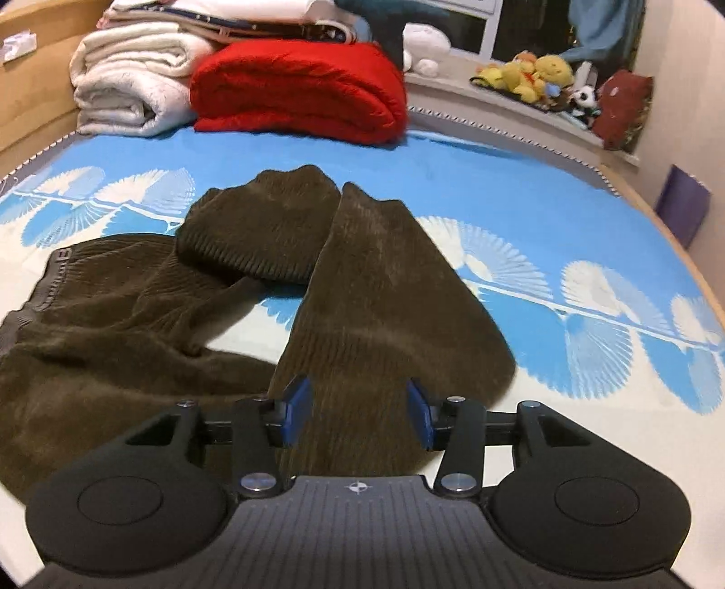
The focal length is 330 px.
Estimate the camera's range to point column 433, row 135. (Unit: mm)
865
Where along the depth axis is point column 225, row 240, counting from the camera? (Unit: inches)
13.9
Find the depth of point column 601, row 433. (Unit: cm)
28.2
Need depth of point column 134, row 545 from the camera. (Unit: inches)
1.3
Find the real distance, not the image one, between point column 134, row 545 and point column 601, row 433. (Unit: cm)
40.9
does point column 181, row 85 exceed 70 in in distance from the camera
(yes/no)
No
